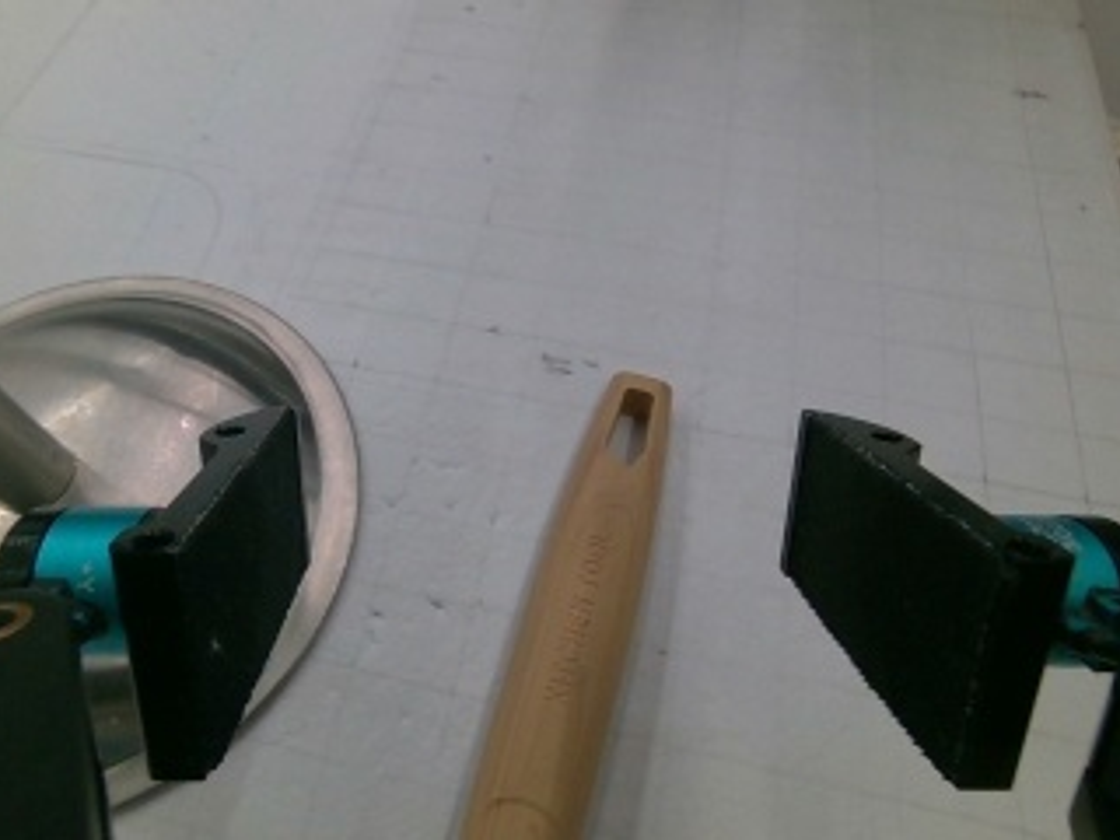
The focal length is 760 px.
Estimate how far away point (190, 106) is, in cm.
27.0
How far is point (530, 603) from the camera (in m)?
0.17
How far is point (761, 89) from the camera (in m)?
0.27
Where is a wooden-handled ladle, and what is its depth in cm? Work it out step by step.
Location: (575, 614)
Endpoints: (527, 599), (635, 629)
Size in the image = sqrt((635 - 527)^2 + (629 - 599)^2) = 112 px
Physical size: about 2.4 cm
Depth = focal length * physical size / size in the image = 760 * 2.4 / 112 = 16.3 cm
